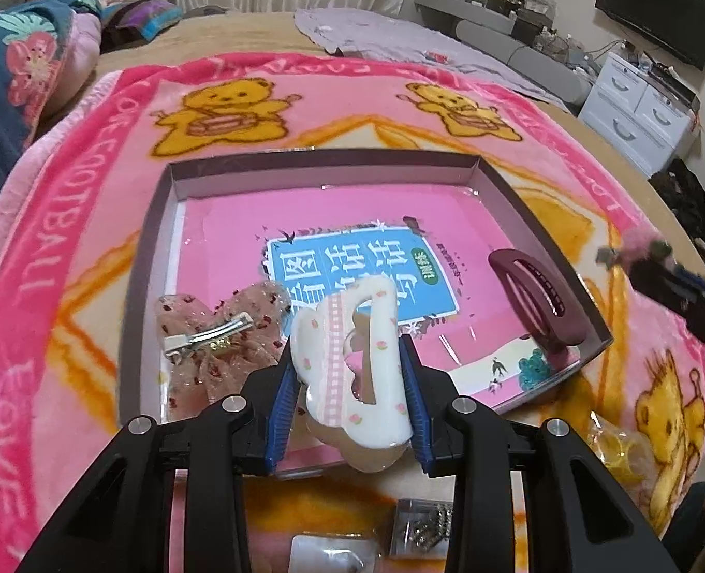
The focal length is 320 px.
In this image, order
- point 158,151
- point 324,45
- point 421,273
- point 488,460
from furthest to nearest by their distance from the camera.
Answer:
point 324,45 → point 158,151 → point 421,273 → point 488,460

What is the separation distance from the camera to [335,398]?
0.089 meters

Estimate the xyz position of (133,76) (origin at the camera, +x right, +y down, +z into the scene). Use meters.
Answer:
(-0.364, -0.342, 0.348)

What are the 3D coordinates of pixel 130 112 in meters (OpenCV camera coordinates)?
(-0.320, -0.246, 0.324)

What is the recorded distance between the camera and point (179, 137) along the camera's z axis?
0.296 meters

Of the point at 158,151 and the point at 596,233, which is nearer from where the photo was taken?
the point at 158,151

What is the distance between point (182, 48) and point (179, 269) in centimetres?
78.6

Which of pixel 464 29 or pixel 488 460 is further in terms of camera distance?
pixel 464 29

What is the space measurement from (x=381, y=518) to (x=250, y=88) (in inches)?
20.29

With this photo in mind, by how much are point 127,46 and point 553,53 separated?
217.9cm

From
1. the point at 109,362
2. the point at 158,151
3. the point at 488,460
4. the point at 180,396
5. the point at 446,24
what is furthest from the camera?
the point at 446,24

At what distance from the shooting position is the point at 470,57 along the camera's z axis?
0.789 metres

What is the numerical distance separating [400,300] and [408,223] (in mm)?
81

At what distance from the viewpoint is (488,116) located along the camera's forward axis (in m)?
0.468

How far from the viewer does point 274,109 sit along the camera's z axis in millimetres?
357

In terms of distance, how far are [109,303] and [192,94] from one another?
357 mm

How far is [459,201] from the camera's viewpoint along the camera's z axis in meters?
0.296

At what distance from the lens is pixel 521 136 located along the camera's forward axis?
44.4 cm

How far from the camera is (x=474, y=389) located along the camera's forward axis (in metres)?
0.180

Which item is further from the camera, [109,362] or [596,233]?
[596,233]

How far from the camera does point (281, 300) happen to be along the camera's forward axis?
0.184 metres

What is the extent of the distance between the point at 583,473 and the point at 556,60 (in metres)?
2.173

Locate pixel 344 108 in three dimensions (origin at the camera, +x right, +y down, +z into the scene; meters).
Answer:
(-0.010, -0.239, 0.382)
